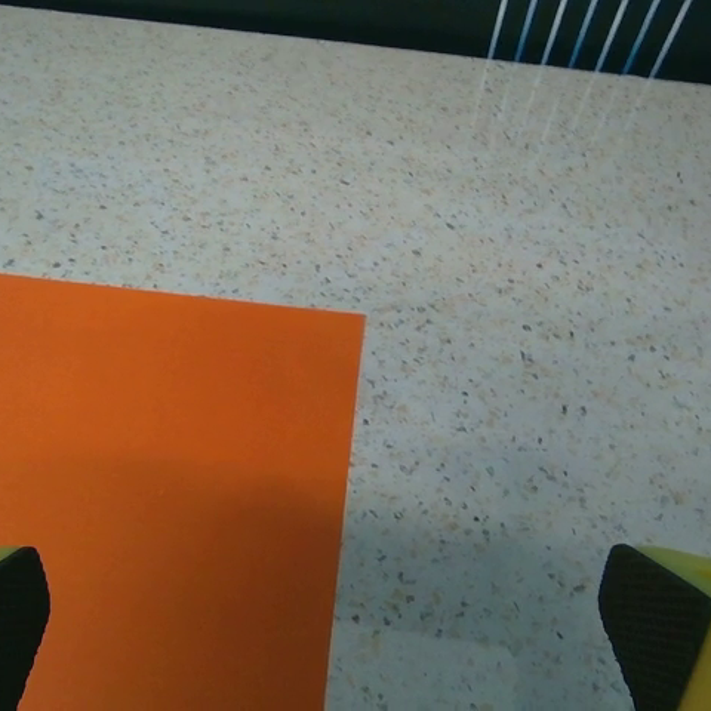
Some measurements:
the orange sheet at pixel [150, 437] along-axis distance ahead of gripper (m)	0.10
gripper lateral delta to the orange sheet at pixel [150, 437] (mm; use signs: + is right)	-57
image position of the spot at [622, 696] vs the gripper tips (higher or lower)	lower
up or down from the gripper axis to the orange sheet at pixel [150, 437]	down
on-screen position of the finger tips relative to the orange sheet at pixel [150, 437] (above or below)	below
